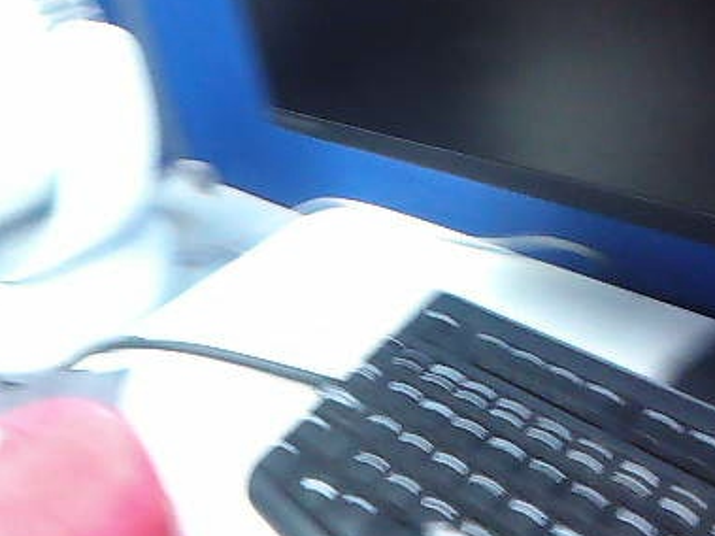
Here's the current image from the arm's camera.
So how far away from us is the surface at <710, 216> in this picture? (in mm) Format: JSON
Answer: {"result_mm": 283}
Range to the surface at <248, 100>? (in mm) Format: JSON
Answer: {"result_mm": 681}
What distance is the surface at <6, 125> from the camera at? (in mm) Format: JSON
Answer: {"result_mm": 473}
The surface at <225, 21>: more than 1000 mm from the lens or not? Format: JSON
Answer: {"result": false}
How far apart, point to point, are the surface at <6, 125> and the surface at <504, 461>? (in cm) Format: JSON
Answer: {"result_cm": 32.4}
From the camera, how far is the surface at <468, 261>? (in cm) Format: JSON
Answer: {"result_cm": 53.8}
